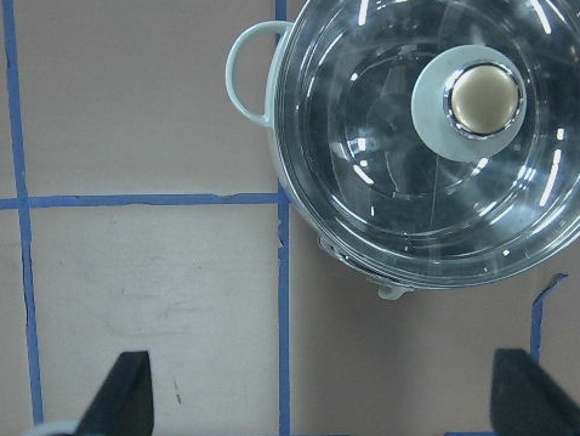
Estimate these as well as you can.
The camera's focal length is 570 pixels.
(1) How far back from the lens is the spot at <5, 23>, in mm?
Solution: 497
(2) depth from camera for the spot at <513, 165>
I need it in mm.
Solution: 419
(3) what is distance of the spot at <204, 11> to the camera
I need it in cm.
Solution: 49.9
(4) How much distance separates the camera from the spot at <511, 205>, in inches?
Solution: 16.3
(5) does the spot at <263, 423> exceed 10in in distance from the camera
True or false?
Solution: True
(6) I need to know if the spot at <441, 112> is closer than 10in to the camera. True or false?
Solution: False
